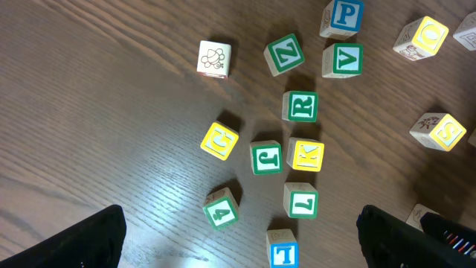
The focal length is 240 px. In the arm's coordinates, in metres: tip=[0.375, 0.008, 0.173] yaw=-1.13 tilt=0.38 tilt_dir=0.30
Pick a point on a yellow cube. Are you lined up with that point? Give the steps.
Yellow cube: pixel (220, 140)
Going straight down, the gripper lands at: (230, 155)
Offset right in the image ~ -0.010 m
Offset up in the image ~ 0.015 m
Image right, in the arm's axes = (cos(yaw), sin(yaw)) = (cos(-1.13), sin(-1.13)) = (0.427, -0.904)
Image up, in the arm's axes = (-sin(yaw), cos(yaw)) = (0.904, 0.427)
Move = offset right * image right + offset up * image up = -0.010 * (0.427, -0.904) + 0.015 * (0.904, 0.427) = (0.009, 0.015) m
Goal = tip + move = (0.375, 0.008) + (0.009, 0.015) = (0.384, 0.023) m
Length of the move = sqrt(0.009**2 + 0.015**2) = 0.017 m
Lined up (within 0.02 m)? 0.017 < 0.02, so yes
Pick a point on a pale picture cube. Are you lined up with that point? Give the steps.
Pale picture cube: pixel (216, 51)
Going straight down, the gripper lands at: (230, 155)
Offset right in the image ~ -0.015 m
Offset up in the image ~ 0.102 m
Image right, in the arm's axes = (cos(yaw), sin(yaw)) = (cos(-1.13), sin(-1.13)) = (0.427, -0.904)
Image up, in the arm's axes = (-sin(yaw), cos(yaw)) = (0.904, 0.427)
Move = offset right * image right + offset up * image up = -0.015 * (0.427, -0.904) + 0.102 * (0.904, 0.427) = (0.086, 0.057) m
Goal = tip + move = (0.375, 0.008) + (0.086, 0.057) = (0.461, 0.065) m
Length of the move = sqrt(0.086**2 + 0.057**2) = 0.103 m
Lined up (within 0.02 m)? 0.103 >= 0.02, so no
